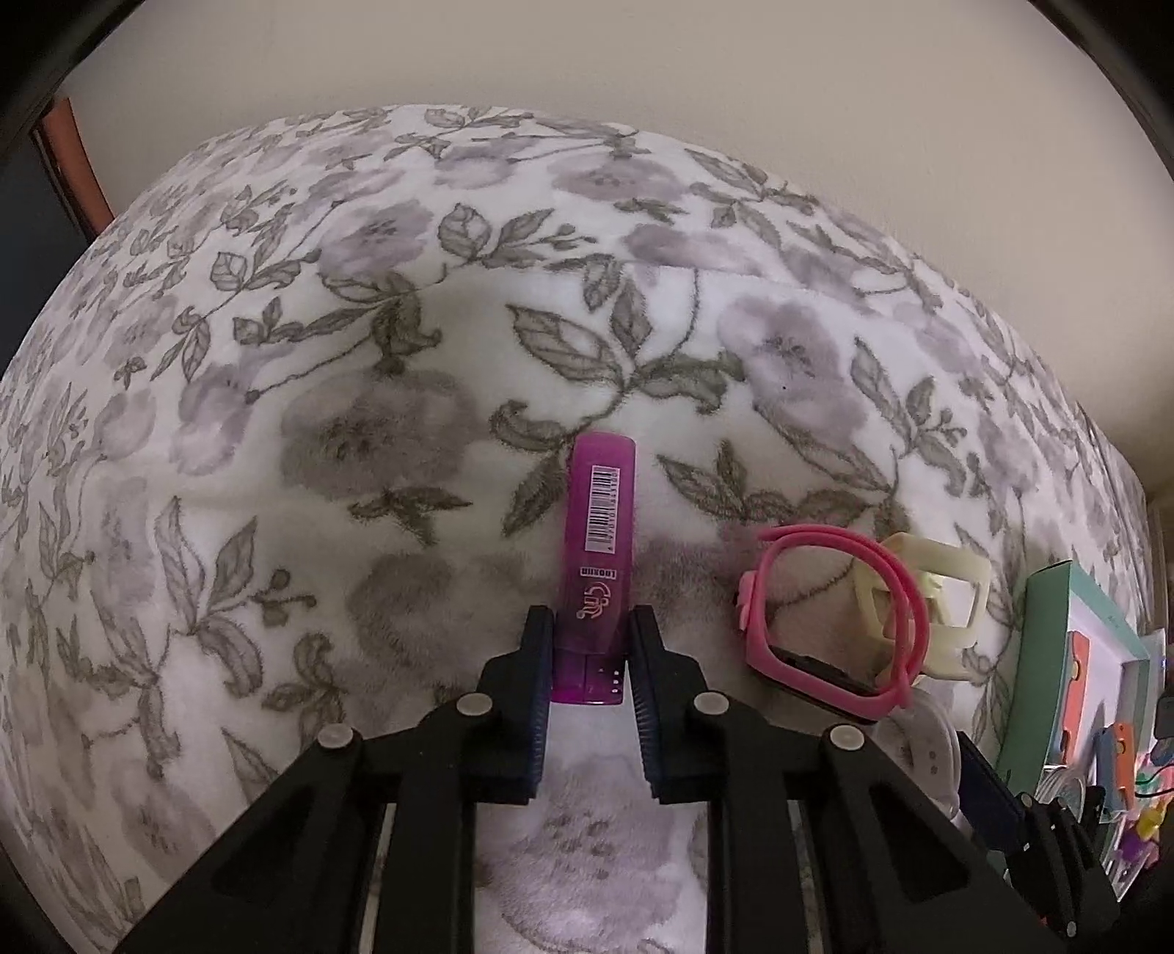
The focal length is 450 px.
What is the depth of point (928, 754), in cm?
11.7
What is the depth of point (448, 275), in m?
0.172
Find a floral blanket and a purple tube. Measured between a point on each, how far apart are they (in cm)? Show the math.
Floral blanket: at (352, 440), depth ≈ 14.2 cm
Purple tube: at (597, 542), depth ≈ 12.6 cm
Offset in the image plane ≈ 9.1 cm
Depth offset = 14.2 - 12.6 = 1.6 cm
Straight-line distance = sqrt(offset in the image plane^2 + depth offset^2) = sqrt(9.1^2 + 1.6^2) = 9.2 cm
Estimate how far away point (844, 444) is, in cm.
15.8
